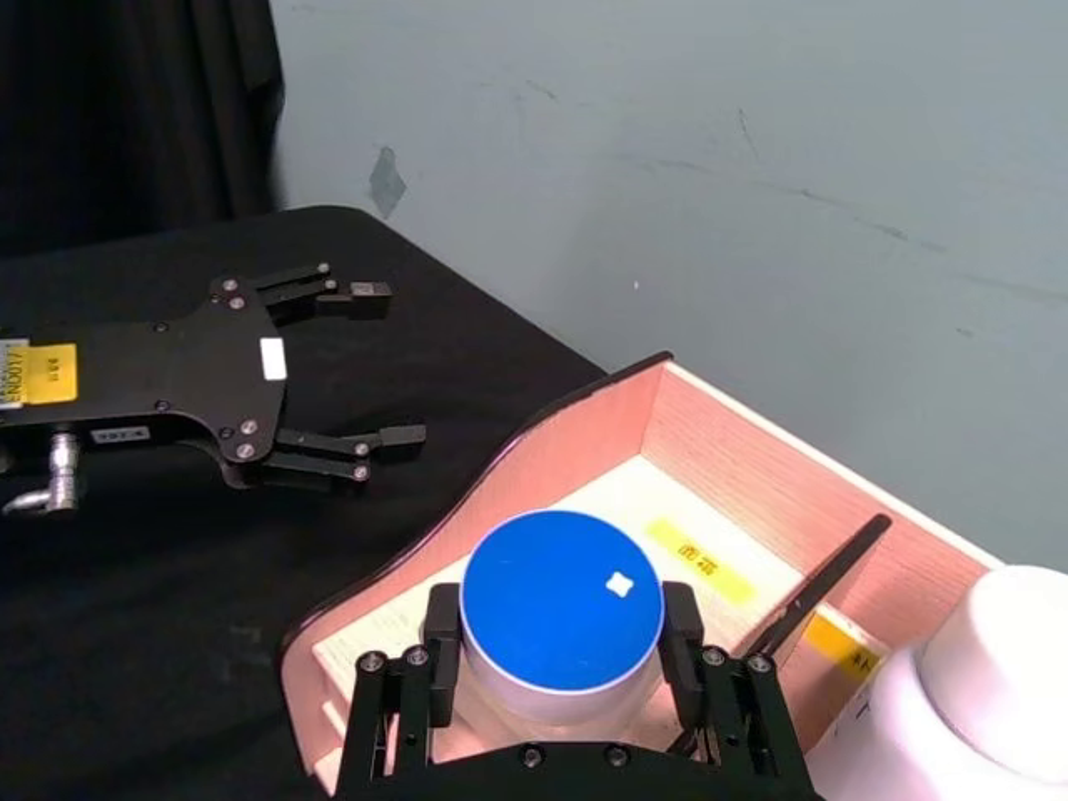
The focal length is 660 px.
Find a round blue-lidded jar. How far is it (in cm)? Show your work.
Pixel: (561, 596)
Endpoints: (562, 511), (562, 723)
Size in pixels = 723 - 511 = 212 px
Physical size ≈ 4.7 cm
Distance from the camera = focal length × physical size / size in pixels = 660 × 4.7 / 212 = 14.6 cm
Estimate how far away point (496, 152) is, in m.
0.55
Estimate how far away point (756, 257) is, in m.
0.40
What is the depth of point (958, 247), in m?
0.32
